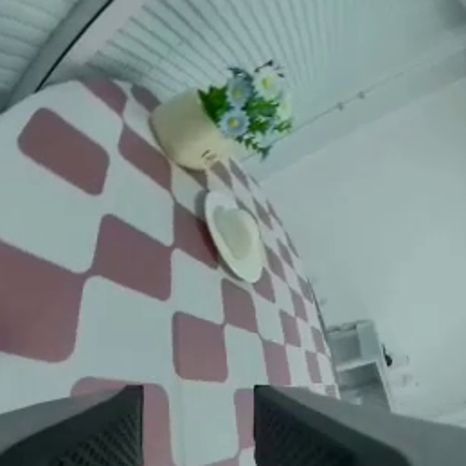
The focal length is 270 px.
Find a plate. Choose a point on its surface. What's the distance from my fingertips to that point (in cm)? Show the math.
Where the fingertips would meet: pixel (227, 382), depth ≈ 11.0 cm
Plate: pixel (236, 234), depth ≈ 38.7 cm
Forward = object depth - fingertip depth = 38.7 - 11.0 = 27.7 cm
Right of the fingertips ≈ 3.1 cm
Down from the fingertips ≈ -8.6 cm
Distance = sqrt(forward^2 + right^2 + down^2) = sqrt(27.7^2 + 3.1^2 + (-8.6)^2) = 29.2 cm
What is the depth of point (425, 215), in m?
2.063
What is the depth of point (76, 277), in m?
0.185
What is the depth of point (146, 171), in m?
0.311
